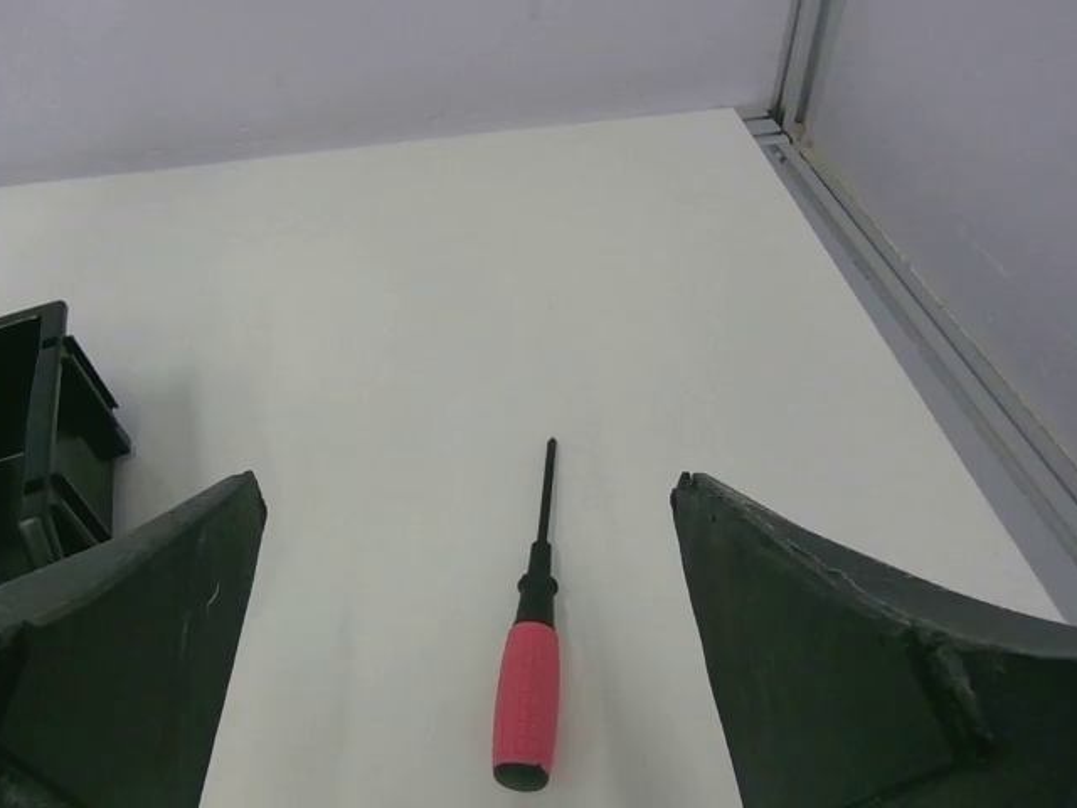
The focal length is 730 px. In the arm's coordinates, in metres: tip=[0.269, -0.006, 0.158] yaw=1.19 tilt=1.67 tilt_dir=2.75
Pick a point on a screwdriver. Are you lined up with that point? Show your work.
Screwdriver: pixel (524, 711)
Going straight down, the gripper lands at: (507, 724)
Gap right in the picture ~ 0.006 m
Gap up in the picture ~ 0.004 m
Picture right, in the arm's axes = (cos(yaw), sin(yaw)) = (cos(1.19), sin(1.19)) = (0.372, 0.928)
Picture up, in the arm's axes = (-sin(yaw), cos(yaw)) = (-0.928, 0.372)
Move = gap right * picture right + gap up * picture up = 0.006 * (0.372, 0.928) + 0.004 * (-0.928, 0.372) = (-0.001, 0.007) m
Goal = tip + move = (0.269, -0.006) + (-0.001, 0.007) = (0.268, 0.001) m
Distance to move = sqrt((-0.001)**2 + 0.007**2) = 0.007 m
Lined up (within 0.02 m)? 0.007 < 0.02, so yes
